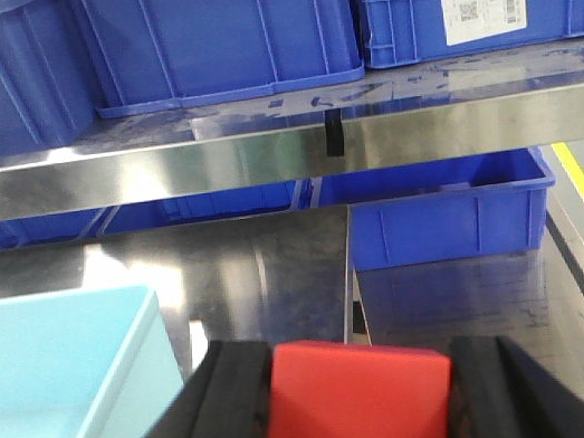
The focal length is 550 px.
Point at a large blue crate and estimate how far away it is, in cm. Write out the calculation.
Location: (175, 41)
Edges: (88, 46), (351, 11)
Size in the image = √((351 − 88)² + (46 − 11)²) = 265 px
Actual size ≈ 31.8 cm
Depth = focal length × actual size / size in the image = 550 × 31.8 / 265 = 66.0 cm
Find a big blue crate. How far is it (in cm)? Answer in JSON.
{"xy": [402, 15], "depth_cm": 67.0}
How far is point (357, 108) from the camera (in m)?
0.55
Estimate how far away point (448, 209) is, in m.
1.06
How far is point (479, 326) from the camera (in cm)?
97.9
